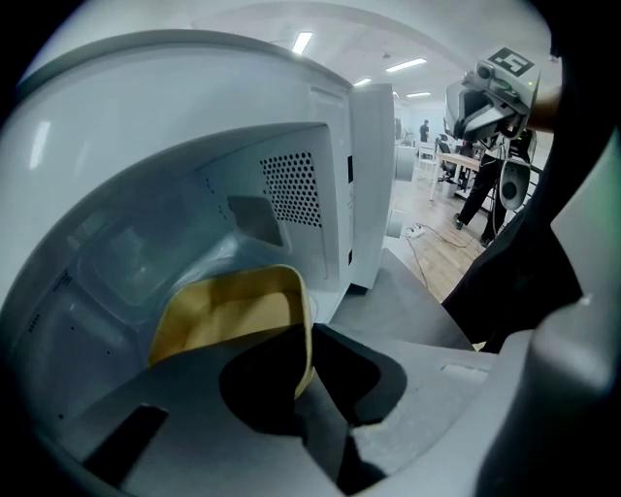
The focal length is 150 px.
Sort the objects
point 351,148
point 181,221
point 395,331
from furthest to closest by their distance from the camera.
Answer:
point 181,221, point 395,331, point 351,148

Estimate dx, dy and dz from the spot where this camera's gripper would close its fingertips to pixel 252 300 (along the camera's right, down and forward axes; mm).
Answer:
(-72, 5, 42)

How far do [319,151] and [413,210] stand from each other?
2.33 metres

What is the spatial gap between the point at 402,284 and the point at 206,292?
295 mm

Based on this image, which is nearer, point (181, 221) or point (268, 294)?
point (268, 294)

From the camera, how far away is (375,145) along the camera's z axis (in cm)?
9.5

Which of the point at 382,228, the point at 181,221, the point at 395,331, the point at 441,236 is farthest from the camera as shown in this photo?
the point at 441,236

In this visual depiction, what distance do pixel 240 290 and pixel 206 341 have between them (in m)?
0.08

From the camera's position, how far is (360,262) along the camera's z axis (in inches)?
7.23

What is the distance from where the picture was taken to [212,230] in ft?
0.86

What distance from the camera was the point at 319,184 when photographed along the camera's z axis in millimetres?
101

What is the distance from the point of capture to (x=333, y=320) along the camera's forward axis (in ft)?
0.65

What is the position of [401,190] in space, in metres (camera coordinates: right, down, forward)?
(1.704, -1.078, 2.371)

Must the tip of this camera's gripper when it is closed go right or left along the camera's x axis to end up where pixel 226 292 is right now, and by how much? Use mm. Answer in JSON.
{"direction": "left", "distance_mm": 106}

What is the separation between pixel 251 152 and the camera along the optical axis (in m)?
0.12

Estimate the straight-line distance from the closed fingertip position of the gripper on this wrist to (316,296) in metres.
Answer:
0.08

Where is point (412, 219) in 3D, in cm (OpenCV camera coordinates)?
(132.1, -36.6, 163.6)

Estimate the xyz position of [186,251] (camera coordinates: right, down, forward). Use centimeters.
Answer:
(-24.0, 0.7, 23.6)

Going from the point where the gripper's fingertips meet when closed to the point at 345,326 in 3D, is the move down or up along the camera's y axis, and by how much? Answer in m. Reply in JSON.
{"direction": "down", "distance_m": 0.058}

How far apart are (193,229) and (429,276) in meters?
1.46

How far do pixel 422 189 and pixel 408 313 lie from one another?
322.4 centimetres

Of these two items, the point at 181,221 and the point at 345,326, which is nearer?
the point at 345,326

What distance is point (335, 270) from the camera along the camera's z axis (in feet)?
0.50

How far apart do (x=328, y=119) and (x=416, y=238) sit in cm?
172.7

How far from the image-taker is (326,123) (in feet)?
0.23

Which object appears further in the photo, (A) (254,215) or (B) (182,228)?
(B) (182,228)

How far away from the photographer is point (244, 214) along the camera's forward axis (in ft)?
0.63
